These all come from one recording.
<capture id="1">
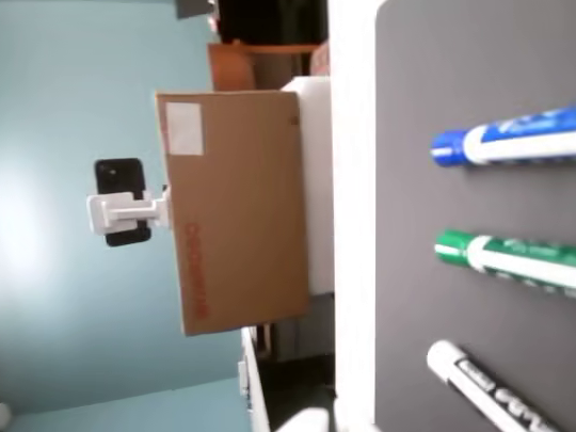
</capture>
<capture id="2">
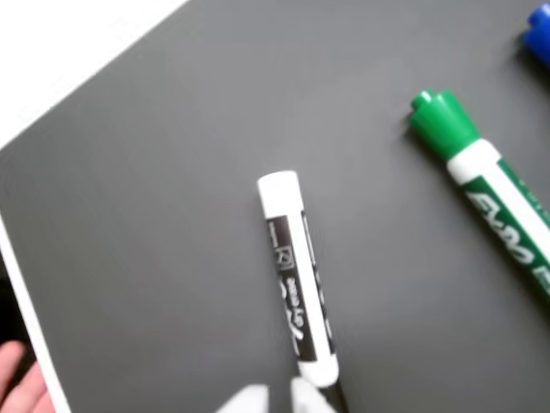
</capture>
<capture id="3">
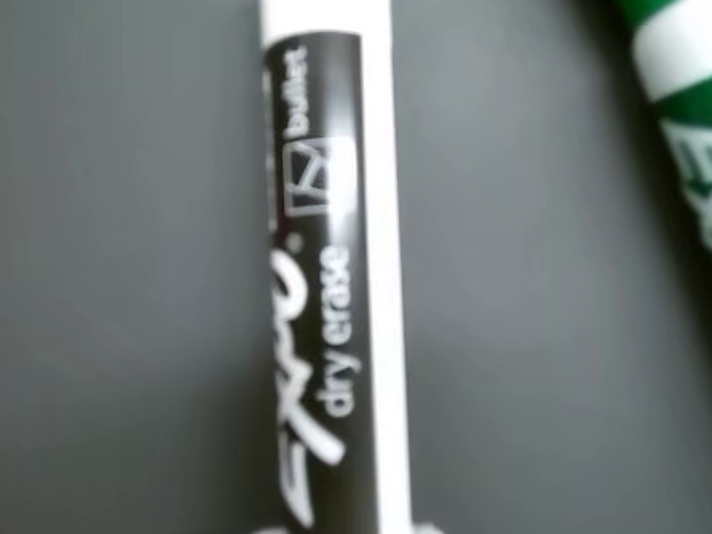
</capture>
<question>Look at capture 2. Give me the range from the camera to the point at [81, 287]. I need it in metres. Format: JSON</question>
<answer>{"answer_m": 0.199}</answer>
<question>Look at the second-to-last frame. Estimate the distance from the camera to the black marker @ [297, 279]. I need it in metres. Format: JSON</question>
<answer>{"answer_m": 0.145}</answer>
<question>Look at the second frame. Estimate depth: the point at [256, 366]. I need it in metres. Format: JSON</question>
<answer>{"answer_m": 0.164}</answer>
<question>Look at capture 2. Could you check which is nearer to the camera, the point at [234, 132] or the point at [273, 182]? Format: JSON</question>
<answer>{"answer": "point at [273, 182]"}</answer>
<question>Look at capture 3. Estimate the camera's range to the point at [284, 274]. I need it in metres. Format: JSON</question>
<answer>{"answer_m": 0.068}</answer>
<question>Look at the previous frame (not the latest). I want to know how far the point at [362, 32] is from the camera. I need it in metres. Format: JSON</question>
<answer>{"answer_m": 0.164}</answer>
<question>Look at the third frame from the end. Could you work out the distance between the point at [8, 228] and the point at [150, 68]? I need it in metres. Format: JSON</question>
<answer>{"answer_m": 0.892}</answer>
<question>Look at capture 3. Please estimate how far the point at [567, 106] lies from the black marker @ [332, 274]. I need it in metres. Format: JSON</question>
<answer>{"answer_m": 0.050}</answer>
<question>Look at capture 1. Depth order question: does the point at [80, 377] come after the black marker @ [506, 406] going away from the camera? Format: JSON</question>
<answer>{"answer": true}</answer>
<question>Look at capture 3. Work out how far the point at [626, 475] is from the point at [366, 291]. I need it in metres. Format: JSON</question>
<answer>{"answer_m": 0.059}</answer>
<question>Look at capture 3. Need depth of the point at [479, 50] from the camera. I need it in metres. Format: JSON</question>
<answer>{"answer_m": 0.090}</answer>
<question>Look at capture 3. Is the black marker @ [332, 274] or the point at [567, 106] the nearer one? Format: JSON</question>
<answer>{"answer": "black marker @ [332, 274]"}</answer>
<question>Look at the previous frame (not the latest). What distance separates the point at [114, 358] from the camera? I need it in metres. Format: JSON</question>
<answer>{"answer_m": 0.189}</answer>
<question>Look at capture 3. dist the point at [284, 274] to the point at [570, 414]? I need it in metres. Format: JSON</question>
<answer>{"answer_m": 0.056}</answer>
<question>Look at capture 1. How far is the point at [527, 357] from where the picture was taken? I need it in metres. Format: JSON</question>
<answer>{"answer_m": 0.142}</answer>
